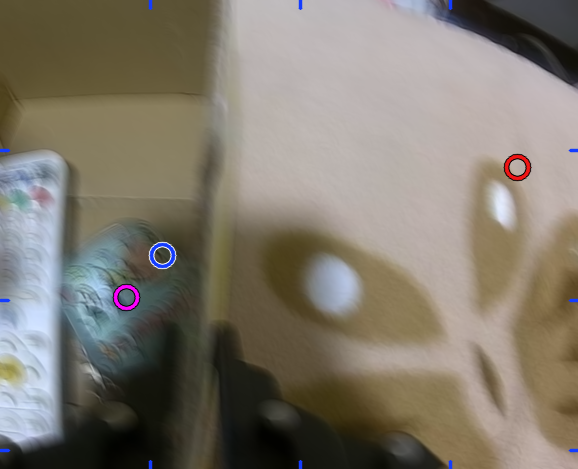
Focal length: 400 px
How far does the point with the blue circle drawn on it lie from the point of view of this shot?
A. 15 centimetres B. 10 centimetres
A
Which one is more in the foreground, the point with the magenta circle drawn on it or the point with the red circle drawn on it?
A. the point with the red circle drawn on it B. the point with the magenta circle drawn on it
B
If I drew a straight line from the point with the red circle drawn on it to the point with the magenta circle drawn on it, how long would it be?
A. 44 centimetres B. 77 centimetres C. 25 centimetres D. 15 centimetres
C
